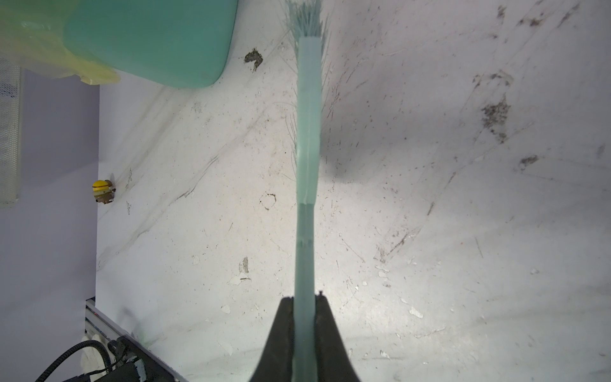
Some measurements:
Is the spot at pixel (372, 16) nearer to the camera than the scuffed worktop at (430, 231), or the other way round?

the scuffed worktop at (430, 231)

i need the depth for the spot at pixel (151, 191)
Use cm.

39.6 cm

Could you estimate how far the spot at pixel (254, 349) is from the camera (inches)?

10.3 in

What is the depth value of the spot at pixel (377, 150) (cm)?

19.3 cm

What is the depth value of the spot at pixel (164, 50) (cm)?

24.0 cm

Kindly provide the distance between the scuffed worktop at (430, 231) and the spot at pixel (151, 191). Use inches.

17.3 in

